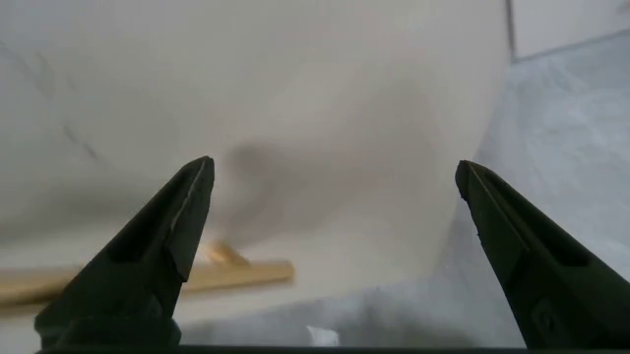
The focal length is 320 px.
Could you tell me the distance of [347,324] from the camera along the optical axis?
0.727 m

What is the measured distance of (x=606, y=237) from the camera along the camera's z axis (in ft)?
1.660

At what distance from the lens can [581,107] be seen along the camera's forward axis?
0.557 metres

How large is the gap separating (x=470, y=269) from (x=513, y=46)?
39.6cm

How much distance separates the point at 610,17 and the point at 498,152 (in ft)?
0.855

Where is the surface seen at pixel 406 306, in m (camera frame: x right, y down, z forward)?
(0.191, 0.271, 0.663)

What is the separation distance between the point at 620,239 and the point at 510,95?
0.304 metres

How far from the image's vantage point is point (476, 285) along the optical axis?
1.956ft

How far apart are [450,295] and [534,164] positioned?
29.0 cm

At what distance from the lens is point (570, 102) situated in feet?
1.864

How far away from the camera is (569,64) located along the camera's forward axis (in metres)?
0.582

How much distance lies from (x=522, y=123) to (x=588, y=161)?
0.404 feet

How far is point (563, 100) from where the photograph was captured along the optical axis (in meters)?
0.575

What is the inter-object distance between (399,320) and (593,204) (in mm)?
404

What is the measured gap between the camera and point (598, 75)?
0.552 meters

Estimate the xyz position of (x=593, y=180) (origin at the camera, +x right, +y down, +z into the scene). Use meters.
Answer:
(0.464, 0.008, 0.529)

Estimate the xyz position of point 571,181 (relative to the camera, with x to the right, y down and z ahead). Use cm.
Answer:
(44.2, 1.0, 54.6)

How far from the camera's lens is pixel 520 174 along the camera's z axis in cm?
59.3
